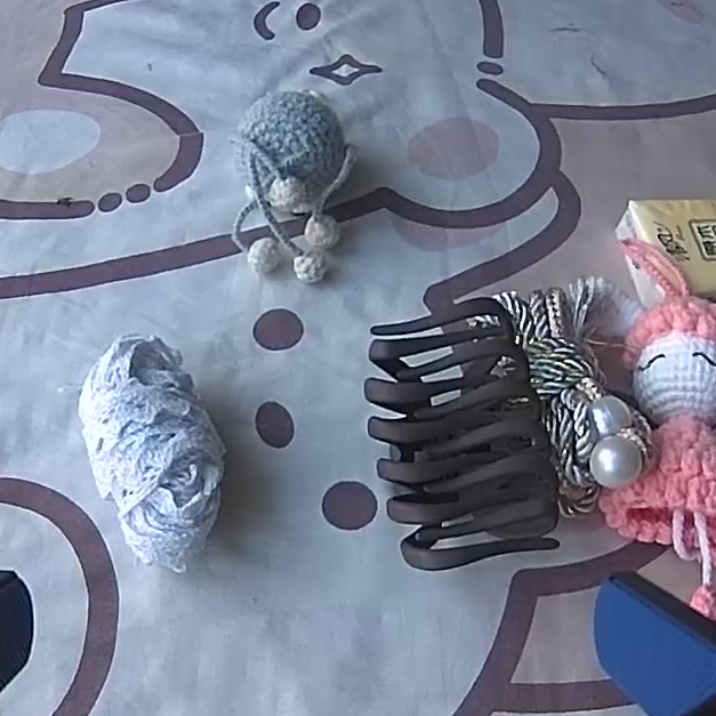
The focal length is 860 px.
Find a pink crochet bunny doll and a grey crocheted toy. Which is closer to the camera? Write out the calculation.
Pink crochet bunny doll: pixel (705, 488), depth ~ 29.0 cm
Grey crocheted toy: pixel (292, 147), depth ~ 35.9 cm
Compare the depths: 29.0 < 35.9
Closer: pink crochet bunny doll
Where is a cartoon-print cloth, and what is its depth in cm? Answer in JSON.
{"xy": [533, 50], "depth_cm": 46.2}
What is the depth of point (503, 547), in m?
0.28
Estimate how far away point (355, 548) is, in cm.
32.4
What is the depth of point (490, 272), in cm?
38.3
